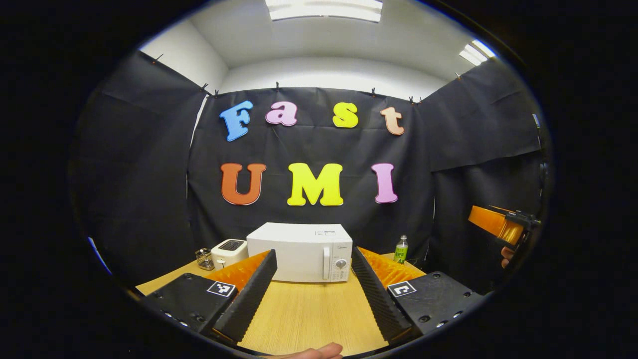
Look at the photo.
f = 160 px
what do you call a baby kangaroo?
a joey
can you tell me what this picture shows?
a fisheye view of a gripper's two jaws over a wooden table with a white microwave and a few other items on it, in front of black curtains with colourful letters hung on them.
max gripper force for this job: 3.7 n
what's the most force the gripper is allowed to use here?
3.7 n
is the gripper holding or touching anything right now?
no, its jaws are open with nothing held between them.
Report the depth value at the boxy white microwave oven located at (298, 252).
0.509 metres
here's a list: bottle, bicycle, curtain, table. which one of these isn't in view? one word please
bicycle
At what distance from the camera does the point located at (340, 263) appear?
0.511 metres
